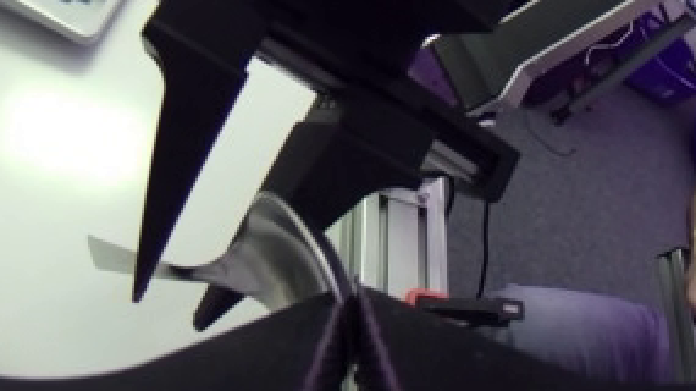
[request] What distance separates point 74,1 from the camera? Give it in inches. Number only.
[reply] 17.4
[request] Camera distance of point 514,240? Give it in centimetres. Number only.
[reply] 163.1
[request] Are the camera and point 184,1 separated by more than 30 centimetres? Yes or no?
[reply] no
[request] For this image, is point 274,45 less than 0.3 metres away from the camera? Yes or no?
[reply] yes
